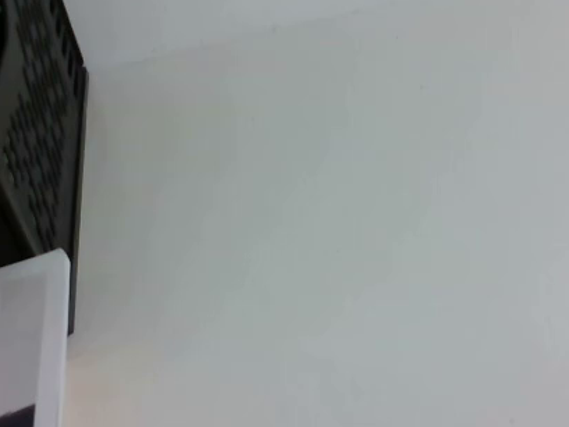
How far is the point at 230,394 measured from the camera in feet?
1.097

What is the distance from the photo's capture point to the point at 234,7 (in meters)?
0.565

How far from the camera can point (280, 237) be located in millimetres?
406

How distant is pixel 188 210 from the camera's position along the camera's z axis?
43.3cm

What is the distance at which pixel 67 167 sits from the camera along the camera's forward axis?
44.6 centimetres

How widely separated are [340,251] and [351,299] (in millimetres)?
33

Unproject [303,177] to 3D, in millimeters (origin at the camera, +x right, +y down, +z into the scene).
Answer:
(10, -19, 440)

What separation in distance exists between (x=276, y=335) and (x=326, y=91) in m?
0.195

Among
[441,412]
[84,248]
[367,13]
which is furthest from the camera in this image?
[367,13]

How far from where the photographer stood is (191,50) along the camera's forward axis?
570 millimetres

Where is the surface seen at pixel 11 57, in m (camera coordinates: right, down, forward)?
(-0.124, -0.071, 0.386)

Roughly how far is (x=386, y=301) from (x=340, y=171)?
99 mm

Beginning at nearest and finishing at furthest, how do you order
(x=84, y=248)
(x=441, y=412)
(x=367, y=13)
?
(x=441, y=412), (x=84, y=248), (x=367, y=13)

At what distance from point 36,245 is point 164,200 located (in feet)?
0.331

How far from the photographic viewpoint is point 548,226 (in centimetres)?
38.4

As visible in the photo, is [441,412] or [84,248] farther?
[84,248]

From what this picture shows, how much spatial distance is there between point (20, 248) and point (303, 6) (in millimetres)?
300

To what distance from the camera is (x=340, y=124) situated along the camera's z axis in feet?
1.555

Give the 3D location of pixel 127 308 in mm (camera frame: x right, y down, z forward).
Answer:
(-72, 43, 382)

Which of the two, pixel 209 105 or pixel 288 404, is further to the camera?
pixel 209 105

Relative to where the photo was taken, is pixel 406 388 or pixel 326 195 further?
pixel 326 195

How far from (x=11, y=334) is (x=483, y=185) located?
23.0 cm

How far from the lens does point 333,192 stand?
0.427 meters
